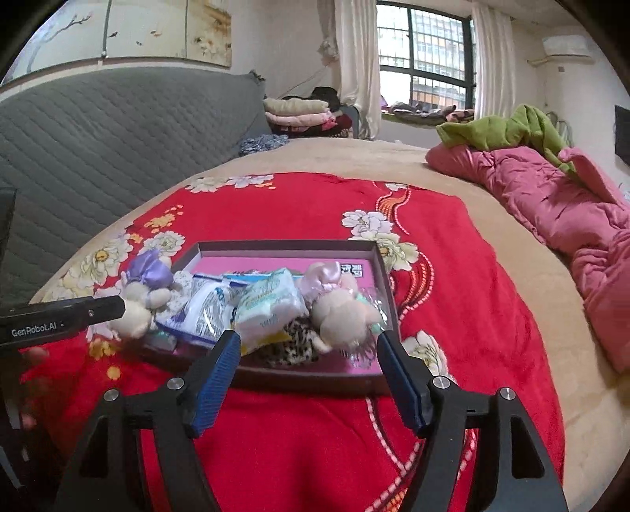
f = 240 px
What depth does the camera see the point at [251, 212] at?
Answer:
51.8 centimetres
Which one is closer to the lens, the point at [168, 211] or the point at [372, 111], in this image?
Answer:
the point at [168, 211]
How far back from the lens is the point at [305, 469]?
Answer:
14.4 centimetres
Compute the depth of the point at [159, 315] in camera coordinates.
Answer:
21.7 centimetres
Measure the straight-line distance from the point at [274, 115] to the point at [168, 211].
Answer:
150.7 centimetres
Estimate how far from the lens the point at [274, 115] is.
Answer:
161.8 centimetres
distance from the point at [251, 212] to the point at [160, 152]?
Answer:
58.8 centimetres
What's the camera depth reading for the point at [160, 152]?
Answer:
72.3 centimetres
